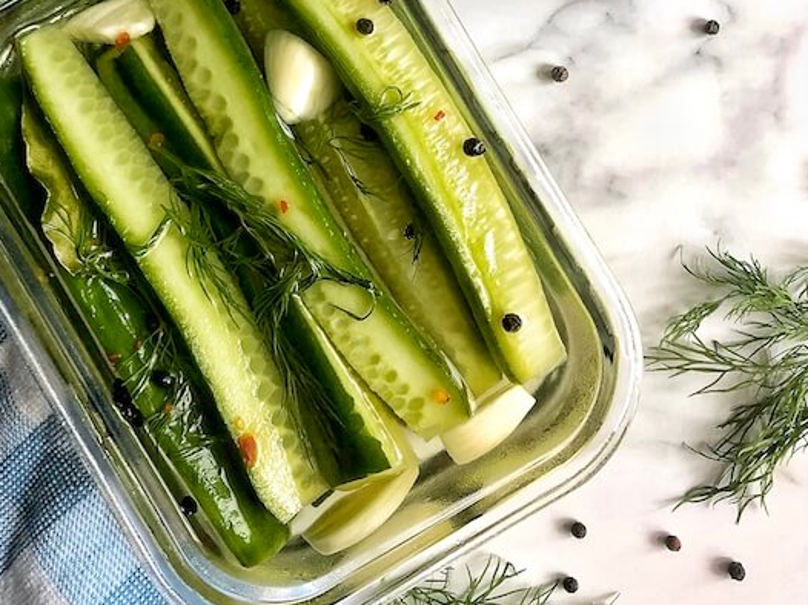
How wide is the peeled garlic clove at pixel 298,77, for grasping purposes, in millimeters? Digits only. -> 15
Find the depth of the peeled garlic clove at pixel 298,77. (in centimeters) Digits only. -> 44.4
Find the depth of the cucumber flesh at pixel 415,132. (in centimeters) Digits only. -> 44.2
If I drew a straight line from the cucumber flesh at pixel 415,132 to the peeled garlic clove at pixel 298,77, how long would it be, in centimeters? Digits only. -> 3.1
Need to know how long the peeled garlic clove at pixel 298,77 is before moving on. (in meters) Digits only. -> 0.023
